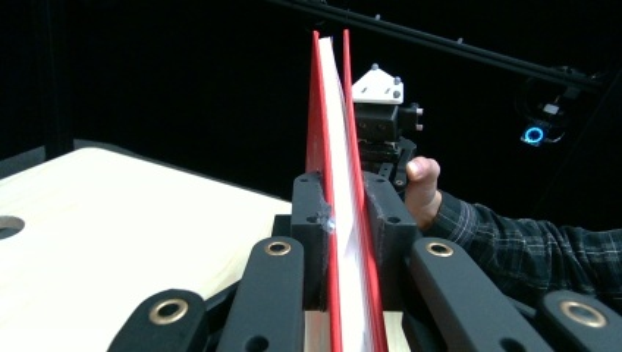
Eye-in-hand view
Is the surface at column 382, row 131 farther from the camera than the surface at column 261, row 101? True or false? False
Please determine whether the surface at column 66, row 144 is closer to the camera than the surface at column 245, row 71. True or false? False
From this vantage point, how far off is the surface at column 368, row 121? 0.29 metres
